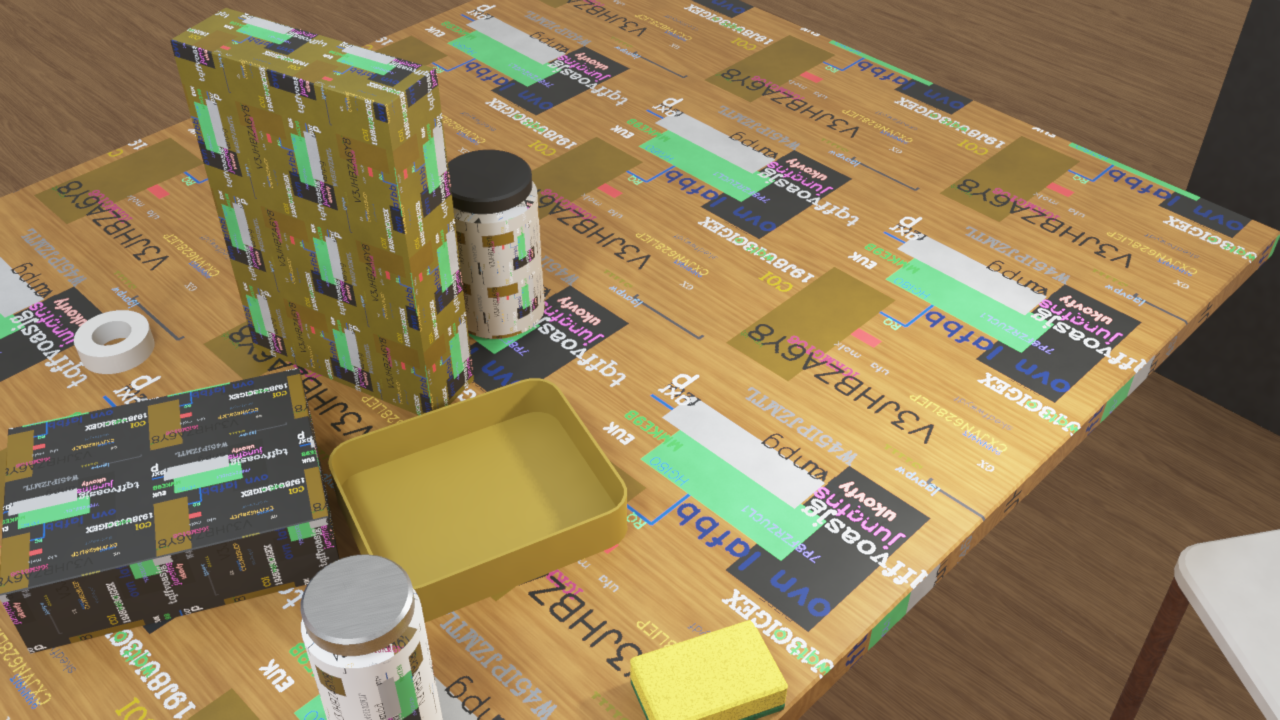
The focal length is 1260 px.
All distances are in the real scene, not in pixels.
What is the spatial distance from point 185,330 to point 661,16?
71.3 centimetres

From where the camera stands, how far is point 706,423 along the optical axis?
39.21 inches

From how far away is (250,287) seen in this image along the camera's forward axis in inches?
39.74

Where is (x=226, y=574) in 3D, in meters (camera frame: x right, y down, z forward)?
(-0.278, 0.144, 0.845)

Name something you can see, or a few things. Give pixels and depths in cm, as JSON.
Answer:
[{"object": "box", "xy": [162, 509], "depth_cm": 84.5}]

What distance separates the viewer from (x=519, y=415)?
3.273 feet

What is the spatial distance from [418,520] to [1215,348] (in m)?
1.860

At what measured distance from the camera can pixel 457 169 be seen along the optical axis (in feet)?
3.294

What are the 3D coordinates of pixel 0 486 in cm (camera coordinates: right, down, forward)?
(-48.1, 9.5, 94.6)

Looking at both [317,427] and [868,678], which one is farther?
[868,678]

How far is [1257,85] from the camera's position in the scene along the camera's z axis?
202.4 centimetres

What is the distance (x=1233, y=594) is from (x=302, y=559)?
1120 millimetres

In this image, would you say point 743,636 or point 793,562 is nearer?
point 743,636

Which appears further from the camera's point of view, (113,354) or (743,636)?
(113,354)

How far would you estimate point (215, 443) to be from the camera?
891 mm

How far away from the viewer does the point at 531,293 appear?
1.052m

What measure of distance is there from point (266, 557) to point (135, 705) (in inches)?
4.76

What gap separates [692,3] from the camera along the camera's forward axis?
1536mm
